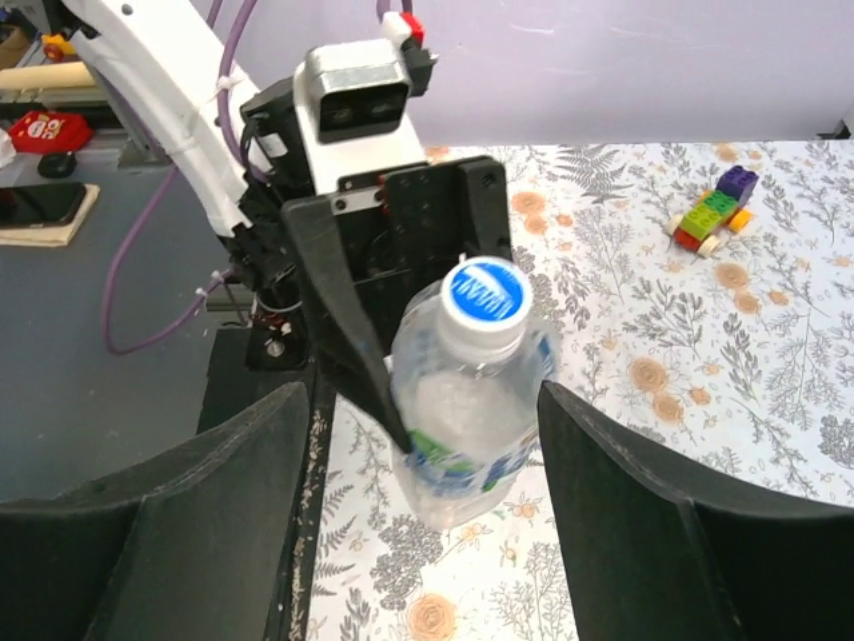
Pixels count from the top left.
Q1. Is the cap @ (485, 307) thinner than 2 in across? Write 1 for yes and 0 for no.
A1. 1

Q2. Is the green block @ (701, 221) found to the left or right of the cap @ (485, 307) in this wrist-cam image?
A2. right

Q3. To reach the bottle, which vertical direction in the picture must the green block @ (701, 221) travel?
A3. down

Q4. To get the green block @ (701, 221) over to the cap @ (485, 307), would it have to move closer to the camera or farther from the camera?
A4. closer

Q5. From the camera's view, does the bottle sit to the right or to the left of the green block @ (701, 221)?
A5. left

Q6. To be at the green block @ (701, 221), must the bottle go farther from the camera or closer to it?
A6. farther

